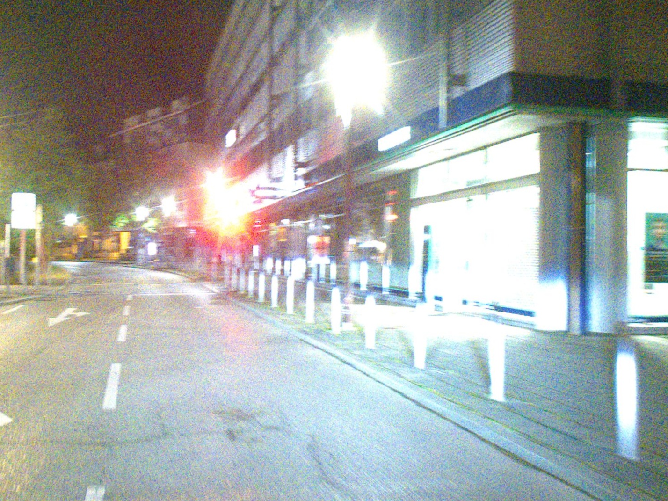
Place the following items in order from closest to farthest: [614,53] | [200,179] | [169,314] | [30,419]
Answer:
[30,419] < [614,53] < [169,314] < [200,179]

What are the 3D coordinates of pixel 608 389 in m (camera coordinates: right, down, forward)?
(2.81, 1.35, 7.77)

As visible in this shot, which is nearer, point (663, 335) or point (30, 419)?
point (30, 419)

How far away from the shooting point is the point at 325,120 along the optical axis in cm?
2326

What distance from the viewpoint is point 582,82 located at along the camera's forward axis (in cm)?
1179

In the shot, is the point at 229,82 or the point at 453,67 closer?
the point at 453,67

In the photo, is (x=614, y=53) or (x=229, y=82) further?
(x=229, y=82)

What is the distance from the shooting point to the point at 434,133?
47.1 ft

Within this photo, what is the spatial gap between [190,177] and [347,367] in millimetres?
63995

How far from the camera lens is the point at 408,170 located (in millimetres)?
20334

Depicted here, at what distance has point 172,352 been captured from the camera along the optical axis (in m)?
11.5

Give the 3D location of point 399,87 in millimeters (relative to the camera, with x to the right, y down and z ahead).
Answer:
(1454, -3469, 16822)

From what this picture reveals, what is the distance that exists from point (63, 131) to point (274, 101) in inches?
779

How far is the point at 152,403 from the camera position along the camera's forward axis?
7.66 meters

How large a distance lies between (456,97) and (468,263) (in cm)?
465

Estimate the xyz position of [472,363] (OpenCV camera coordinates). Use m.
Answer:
(1.75, 1.36, 9.56)

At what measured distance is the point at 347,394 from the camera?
8066mm

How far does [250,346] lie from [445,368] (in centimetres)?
390

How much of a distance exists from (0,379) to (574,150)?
9.37m

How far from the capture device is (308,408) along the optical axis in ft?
24.2

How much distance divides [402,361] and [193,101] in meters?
67.9

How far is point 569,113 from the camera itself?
471 inches

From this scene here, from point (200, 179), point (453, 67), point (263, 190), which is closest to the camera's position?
point (453, 67)
